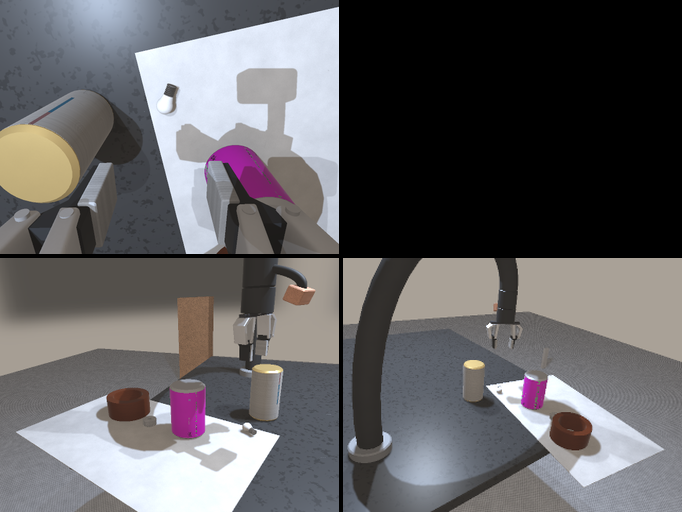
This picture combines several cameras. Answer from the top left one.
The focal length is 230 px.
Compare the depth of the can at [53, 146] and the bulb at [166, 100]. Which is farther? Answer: bulb
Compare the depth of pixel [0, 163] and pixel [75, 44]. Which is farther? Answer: pixel [75, 44]
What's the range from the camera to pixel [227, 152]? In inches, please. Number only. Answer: 10.7
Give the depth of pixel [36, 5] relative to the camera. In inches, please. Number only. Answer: 9.2
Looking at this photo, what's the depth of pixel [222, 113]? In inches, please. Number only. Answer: 10.8
